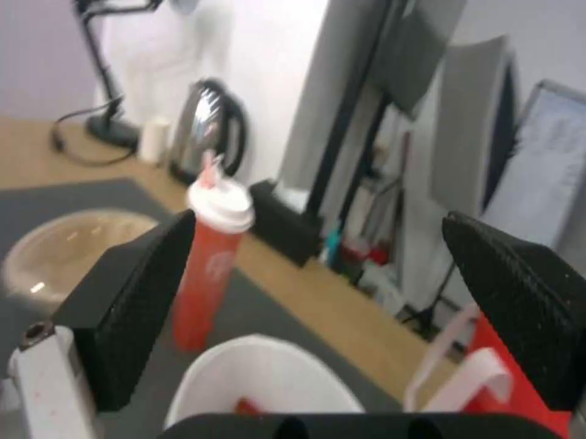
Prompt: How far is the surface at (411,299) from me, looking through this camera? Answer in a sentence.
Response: In camera coordinates, the surface at (411,299) has a depth of 3.002 metres.

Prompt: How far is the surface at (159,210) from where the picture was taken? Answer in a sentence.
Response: The distance from the camera to the surface at (159,210) is 0.704 metres.

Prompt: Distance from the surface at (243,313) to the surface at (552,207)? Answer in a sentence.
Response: distance from the surface at (552,207) to the surface at (243,313) is roughly 2.433 metres

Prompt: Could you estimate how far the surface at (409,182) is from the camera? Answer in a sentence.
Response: From the lens, the surface at (409,182) is about 2.868 metres away.

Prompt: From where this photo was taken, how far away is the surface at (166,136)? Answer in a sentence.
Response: From where the picture was taken, the surface at (166,136) is about 0.874 metres away.

